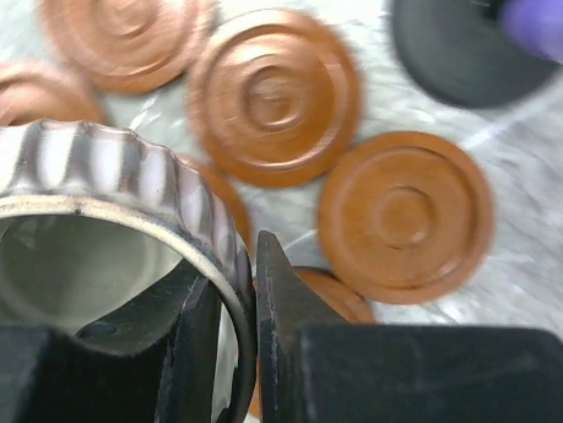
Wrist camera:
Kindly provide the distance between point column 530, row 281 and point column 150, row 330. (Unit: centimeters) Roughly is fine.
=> ~30 cm
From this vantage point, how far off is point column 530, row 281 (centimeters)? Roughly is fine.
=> ~32 cm
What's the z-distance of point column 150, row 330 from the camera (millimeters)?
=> ~74 mm
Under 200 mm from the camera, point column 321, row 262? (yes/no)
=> No
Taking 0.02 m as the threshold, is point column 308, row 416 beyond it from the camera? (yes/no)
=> Yes
